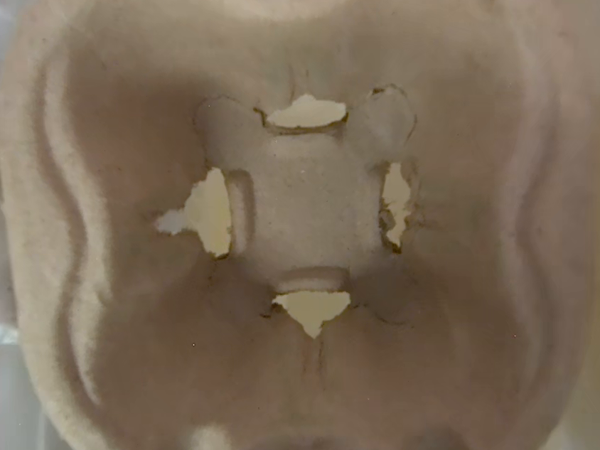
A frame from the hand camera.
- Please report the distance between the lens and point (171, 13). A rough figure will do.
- 9 cm
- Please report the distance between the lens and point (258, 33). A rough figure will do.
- 10 cm
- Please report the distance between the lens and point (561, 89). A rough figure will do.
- 8 cm
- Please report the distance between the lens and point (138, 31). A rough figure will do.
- 9 cm
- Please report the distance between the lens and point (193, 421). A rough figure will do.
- 10 cm
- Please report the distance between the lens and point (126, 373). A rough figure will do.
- 10 cm
